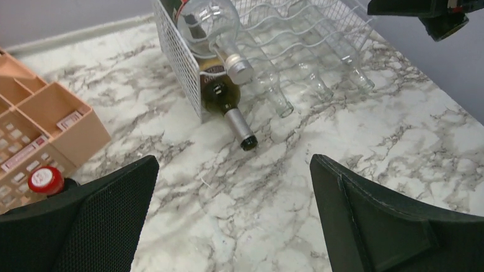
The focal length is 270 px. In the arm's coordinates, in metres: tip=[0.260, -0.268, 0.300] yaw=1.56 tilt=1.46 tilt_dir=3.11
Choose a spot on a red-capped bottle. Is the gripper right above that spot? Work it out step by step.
Red-capped bottle: pixel (48, 183)
Going straight down, the gripper lands at: (216, 248)
Offset right in the picture ~ -0.217 m
Offset up in the picture ~ 0.061 m
Picture right, in the arm's axes = (cos(yaw), sin(yaw)) = (cos(1.56), sin(1.56)) = (0.011, 1.000)
Picture up, in the arm's axes = (-sin(yaw), cos(yaw)) = (-1.000, 0.011)
Move = offset right * picture right + offset up * picture up = -0.217 * (0.011, 1.000) + 0.061 * (-1.000, 0.011) = (-0.063, -0.216) m
Goal = tip + move = (0.260, -0.268) + (-0.063, -0.216) = (0.197, -0.484) m
Length of the move = sqrt((-0.063)**2 + (-0.216)**2) = 0.225 m
Lined up (within 0.02 m)? 0.225 >= 0.02, so no
